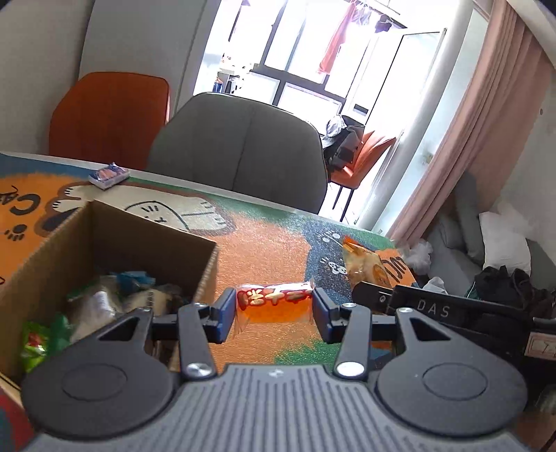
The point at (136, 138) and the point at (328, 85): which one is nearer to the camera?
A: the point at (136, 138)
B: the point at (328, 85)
A

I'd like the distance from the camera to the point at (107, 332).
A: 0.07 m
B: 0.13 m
A

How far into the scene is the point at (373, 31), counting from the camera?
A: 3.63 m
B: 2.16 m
B

